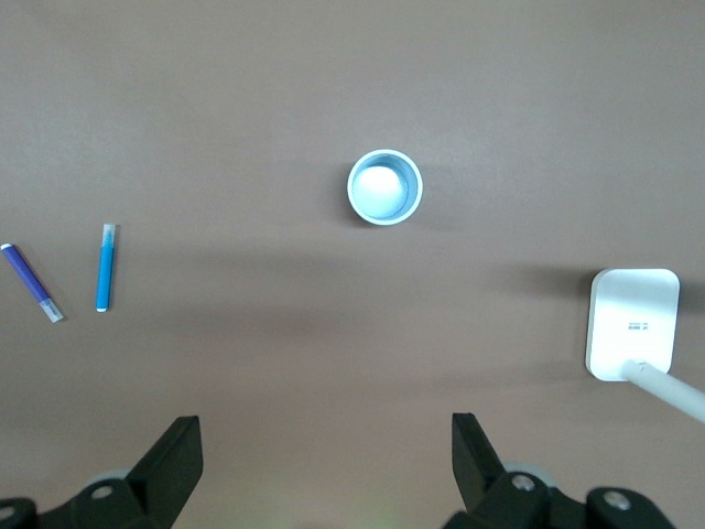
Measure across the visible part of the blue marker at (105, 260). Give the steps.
True size ≈ 13.1 cm
Endpoints: (101, 311), (109, 223)
Size in the image = √((109 − 101)² + (311 − 223)²) = 88 px
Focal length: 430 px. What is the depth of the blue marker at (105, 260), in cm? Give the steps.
Depth = focal length × true size / size in the image = 430 × 13.1 / 88 = 64.0 cm
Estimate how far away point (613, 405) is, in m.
0.65
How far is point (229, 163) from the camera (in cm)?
60.3
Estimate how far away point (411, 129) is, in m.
0.59
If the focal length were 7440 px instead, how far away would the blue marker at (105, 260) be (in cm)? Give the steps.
Depth = focal length × true size / size in the image = 7440 × 13.1 / 88 = 1107.5 cm
